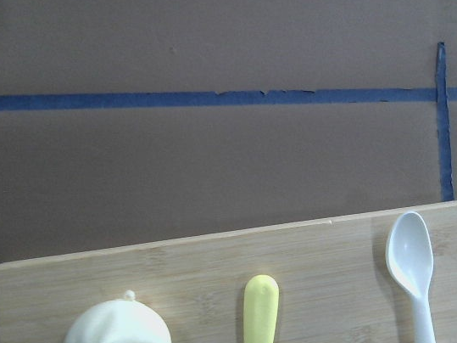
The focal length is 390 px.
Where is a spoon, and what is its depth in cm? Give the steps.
Location: (261, 296)
Edge pixels: (243, 338), (273, 340)
Apparent size = sqrt((273 - 243)**2 + (340 - 338)**2) = 30 px
Real size ~ 1.9 cm
Distance = focal length * real size / apparent size = 390 * 1.9 / 30 = 24.7 cm
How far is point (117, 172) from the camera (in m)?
0.26
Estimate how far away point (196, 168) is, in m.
0.26
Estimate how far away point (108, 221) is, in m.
0.25
